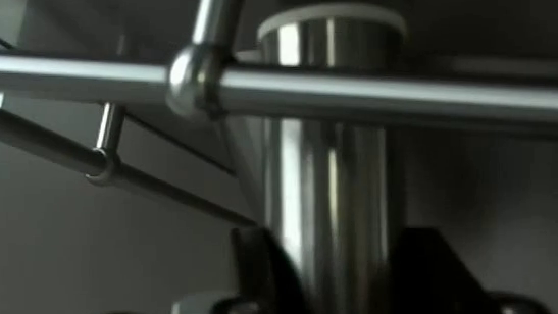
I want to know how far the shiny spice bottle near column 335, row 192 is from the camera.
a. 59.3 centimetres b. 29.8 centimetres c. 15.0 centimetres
c. 15.0 centimetres
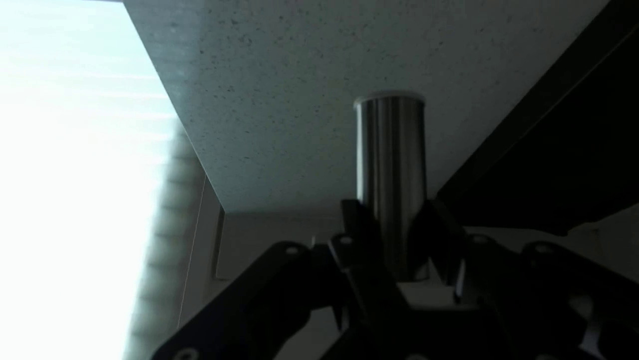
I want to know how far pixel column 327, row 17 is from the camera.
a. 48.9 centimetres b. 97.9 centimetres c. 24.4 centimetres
c. 24.4 centimetres
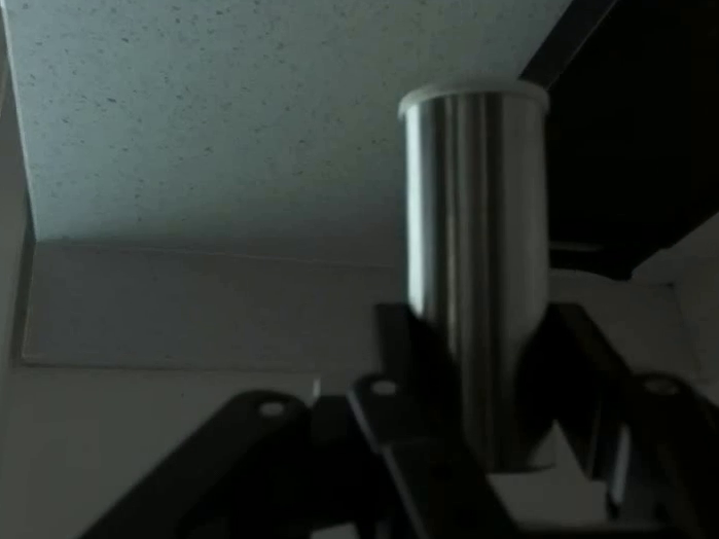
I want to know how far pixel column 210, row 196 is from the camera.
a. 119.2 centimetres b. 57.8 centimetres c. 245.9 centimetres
b. 57.8 centimetres
